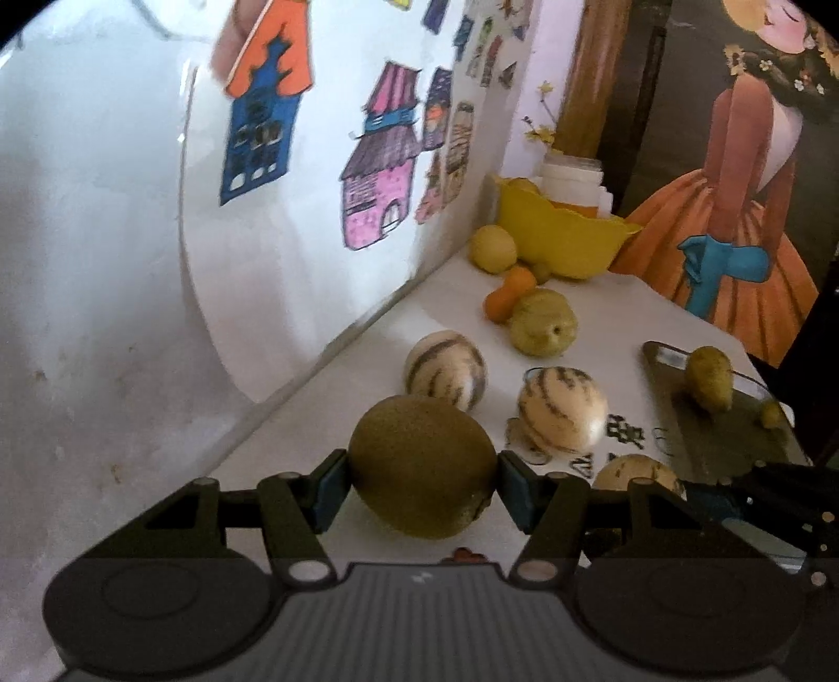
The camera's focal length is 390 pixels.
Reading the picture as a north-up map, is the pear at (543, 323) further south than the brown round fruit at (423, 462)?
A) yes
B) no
B
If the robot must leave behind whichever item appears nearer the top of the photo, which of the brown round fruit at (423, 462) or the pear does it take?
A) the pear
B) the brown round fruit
B
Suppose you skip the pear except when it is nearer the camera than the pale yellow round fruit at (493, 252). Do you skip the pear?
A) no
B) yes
A
